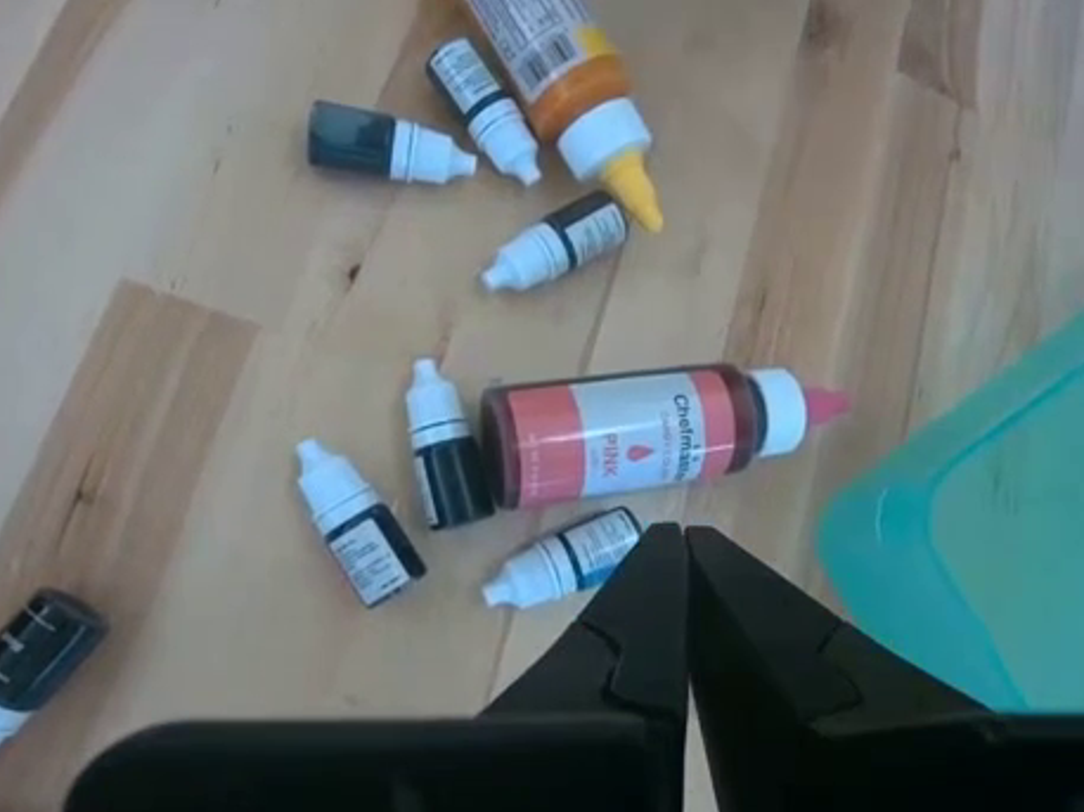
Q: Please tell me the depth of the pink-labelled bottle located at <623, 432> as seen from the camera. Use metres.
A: I'd say 0.214 metres.
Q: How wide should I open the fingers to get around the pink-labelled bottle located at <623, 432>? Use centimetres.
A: Around 3.4 centimetres across.
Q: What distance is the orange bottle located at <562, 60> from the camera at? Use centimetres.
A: About 23.0 centimetres from the camera.
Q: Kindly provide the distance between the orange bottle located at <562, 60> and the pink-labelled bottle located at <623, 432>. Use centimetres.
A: 11.4 centimetres
